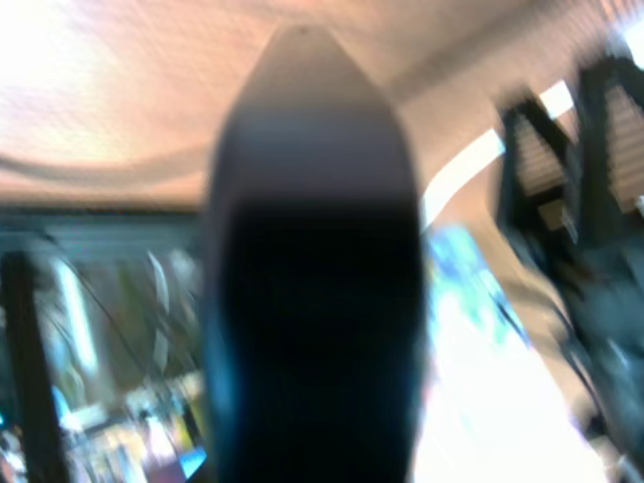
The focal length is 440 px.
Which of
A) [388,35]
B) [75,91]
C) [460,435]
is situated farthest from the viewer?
[460,435]

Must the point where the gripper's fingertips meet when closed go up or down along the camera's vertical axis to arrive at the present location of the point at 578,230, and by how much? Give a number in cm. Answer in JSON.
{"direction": "up", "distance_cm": 3.8}

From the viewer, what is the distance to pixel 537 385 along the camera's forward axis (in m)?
0.83

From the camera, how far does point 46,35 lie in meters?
0.19

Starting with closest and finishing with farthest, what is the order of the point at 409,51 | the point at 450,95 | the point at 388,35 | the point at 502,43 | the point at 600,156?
the point at 600,156 → the point at 388,35 → the point at 409,51 → the point at 502,43 → the point at 450,95

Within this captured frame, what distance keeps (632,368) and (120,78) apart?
29.7cm

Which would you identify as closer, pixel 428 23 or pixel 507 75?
pixel 428 23

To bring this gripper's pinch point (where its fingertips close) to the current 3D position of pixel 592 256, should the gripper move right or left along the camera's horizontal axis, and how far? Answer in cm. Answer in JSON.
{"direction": "right", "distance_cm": 11.1}

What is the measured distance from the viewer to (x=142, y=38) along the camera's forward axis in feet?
0.69

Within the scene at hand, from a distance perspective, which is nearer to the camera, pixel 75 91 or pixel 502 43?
pixel 75 91

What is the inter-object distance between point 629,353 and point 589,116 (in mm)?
120

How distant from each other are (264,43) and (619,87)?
171mm

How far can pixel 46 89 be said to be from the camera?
0.21m

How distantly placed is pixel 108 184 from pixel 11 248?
0.07 metres

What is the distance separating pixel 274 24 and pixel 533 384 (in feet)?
2.73

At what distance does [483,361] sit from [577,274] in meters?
0.76

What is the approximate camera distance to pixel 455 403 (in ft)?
3.13

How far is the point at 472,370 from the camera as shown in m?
0.92

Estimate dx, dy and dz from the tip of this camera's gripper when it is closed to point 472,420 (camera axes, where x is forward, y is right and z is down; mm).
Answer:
(831, 322, 344)

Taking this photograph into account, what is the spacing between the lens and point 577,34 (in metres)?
0.37

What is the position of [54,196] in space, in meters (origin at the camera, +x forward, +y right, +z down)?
(0.285, -0.180, -0.030)

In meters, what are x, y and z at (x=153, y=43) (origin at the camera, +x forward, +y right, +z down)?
(0.214, -0.084, -0.099)

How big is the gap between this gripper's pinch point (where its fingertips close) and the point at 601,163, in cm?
15.1

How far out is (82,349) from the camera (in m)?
1.27

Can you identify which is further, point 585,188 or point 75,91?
point 75,91

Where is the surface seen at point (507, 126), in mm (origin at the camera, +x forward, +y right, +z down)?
(269, 113, -70)

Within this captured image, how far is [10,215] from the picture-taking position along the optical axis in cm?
27.5
